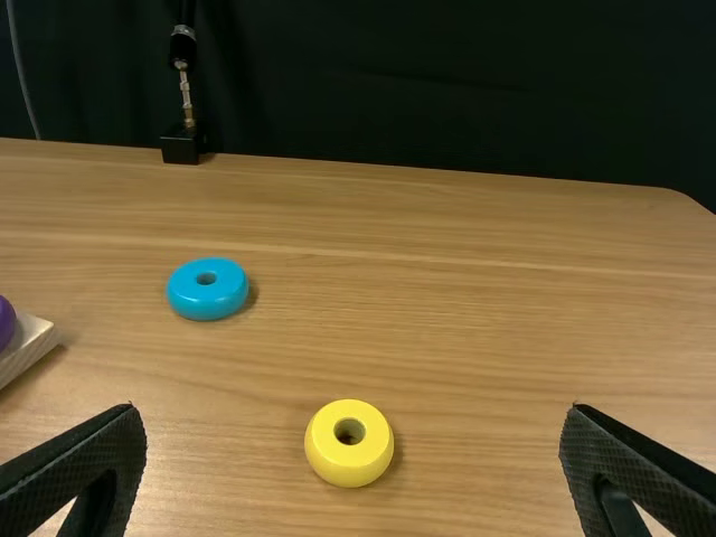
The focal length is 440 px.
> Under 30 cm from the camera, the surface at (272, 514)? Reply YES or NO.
YES
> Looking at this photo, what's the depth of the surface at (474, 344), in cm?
33.1 cm
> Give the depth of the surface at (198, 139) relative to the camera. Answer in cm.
56.9 cm
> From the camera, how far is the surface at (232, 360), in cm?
30.0 cm
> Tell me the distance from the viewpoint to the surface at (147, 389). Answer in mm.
275 mm
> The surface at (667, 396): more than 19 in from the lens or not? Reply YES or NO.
NO
